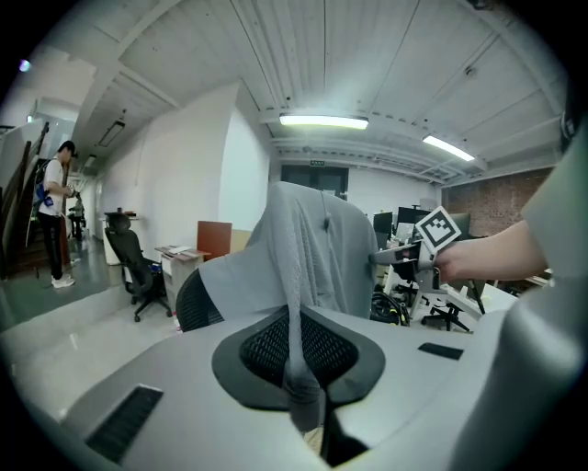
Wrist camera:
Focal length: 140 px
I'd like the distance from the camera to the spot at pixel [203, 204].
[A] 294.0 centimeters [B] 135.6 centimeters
B
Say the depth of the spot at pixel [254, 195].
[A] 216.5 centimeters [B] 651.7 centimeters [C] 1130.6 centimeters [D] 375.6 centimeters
A
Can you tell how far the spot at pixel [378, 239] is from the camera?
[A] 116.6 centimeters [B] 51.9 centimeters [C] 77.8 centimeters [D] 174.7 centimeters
D
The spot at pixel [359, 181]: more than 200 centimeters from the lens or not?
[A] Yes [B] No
A
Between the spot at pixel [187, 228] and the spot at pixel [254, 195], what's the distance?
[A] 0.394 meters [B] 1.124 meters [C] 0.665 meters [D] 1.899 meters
B
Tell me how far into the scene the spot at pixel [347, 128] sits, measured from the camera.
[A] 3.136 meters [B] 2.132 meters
B
